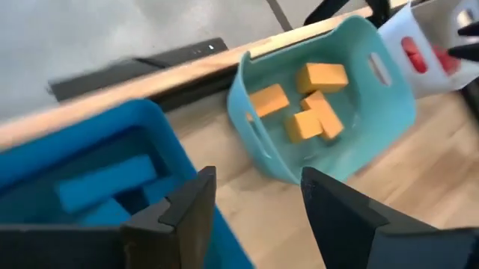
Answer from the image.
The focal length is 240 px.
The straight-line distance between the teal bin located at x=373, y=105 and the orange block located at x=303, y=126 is 11.9 cm.
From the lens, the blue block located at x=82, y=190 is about 20.0 cm away.
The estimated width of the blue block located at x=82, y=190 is 2.4 cm.
